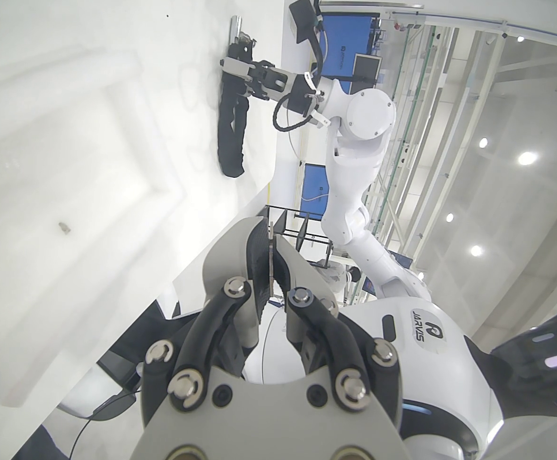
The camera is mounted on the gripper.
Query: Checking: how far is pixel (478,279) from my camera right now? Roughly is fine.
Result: Around 384 cm.
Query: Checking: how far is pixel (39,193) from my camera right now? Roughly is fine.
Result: Around 16 cm.
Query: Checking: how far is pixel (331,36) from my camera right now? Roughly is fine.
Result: Around 355 cm.
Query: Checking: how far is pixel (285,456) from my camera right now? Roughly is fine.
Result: Around 5 cm.
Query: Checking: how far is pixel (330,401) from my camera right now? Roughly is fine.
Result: Around 6 cm.
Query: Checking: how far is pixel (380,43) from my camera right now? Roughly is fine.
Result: Around 375 cm.
